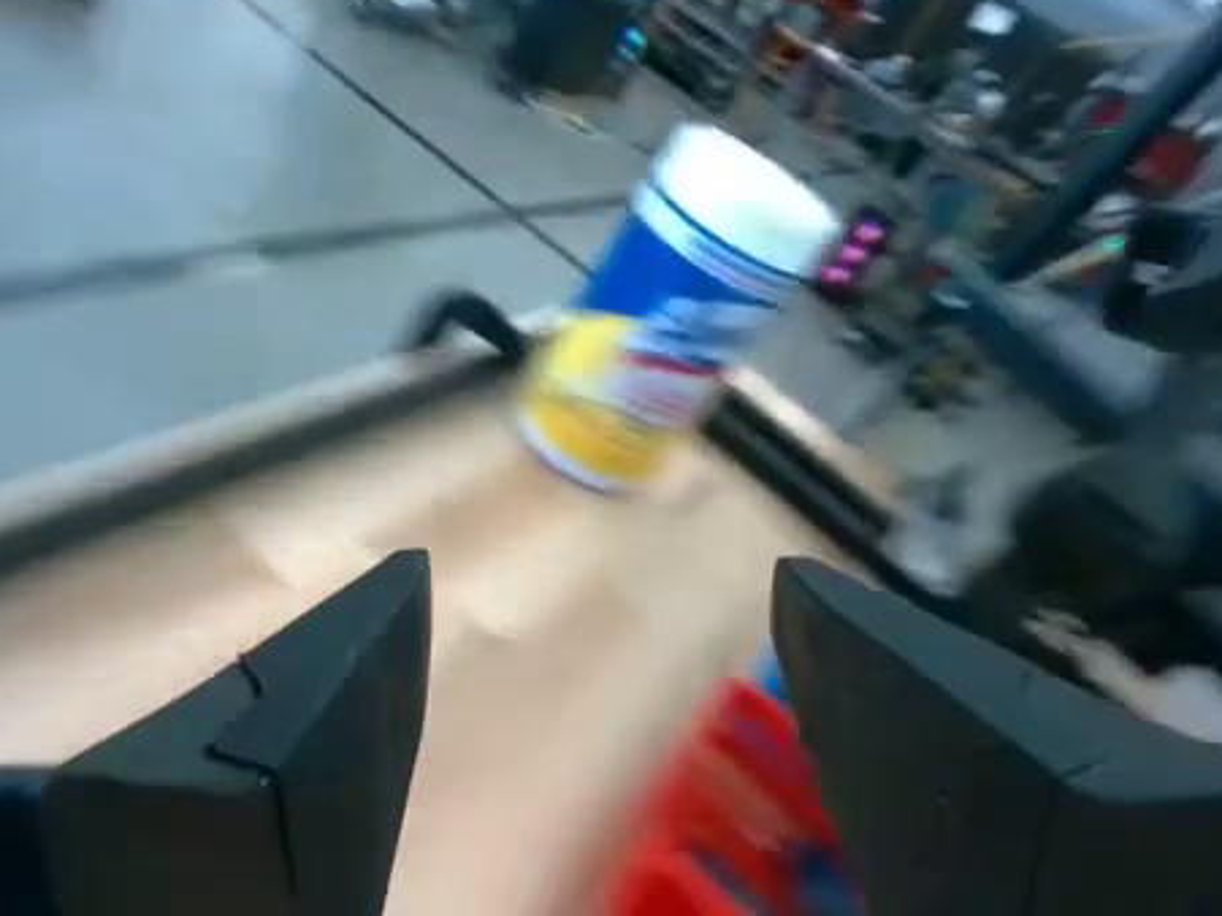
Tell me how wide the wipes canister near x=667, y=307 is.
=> The breadth of the wipes canister near x=667, y=307 is about 9.6cm.
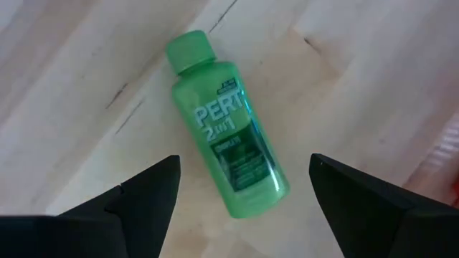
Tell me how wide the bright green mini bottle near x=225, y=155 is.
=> The breadth of the bright green mini bottle near x=225, y=155 is about 3.3cm.
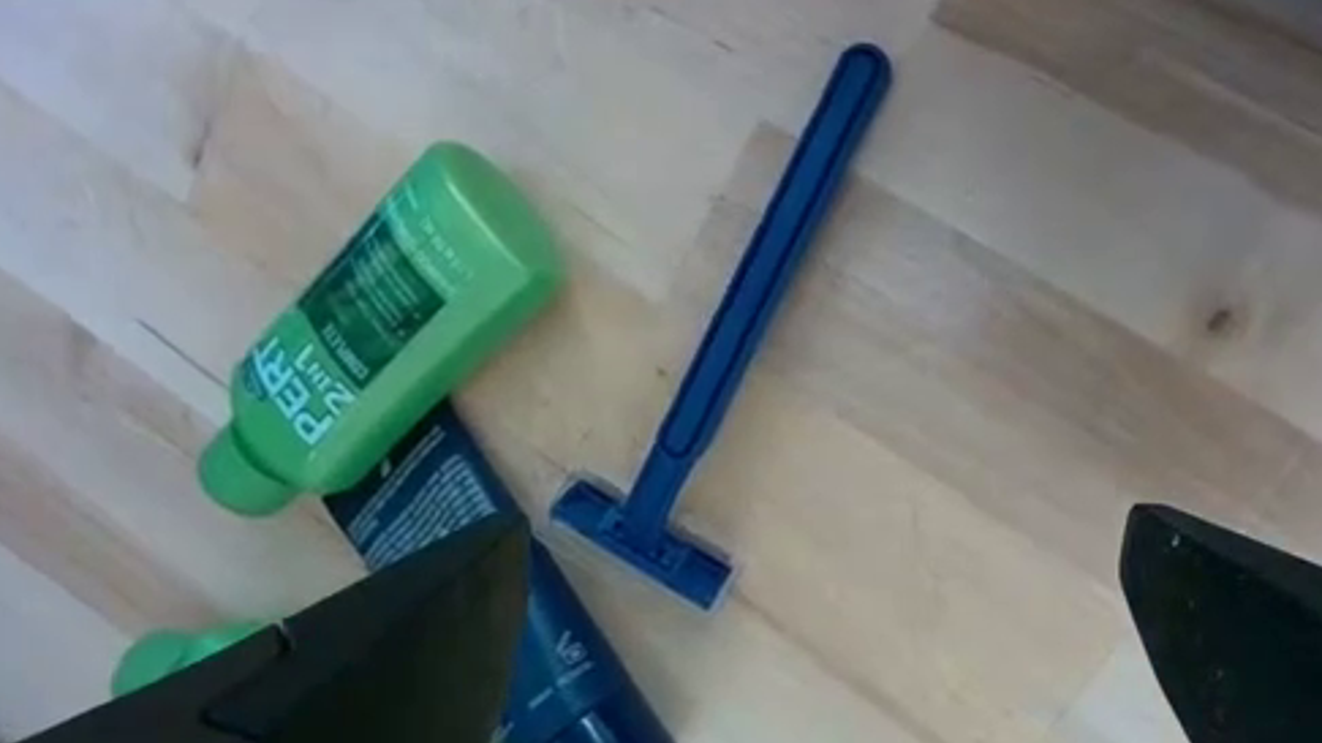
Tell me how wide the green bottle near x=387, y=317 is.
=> The breadth of the green bottle near x=387, y=317 is about 3.5cm.
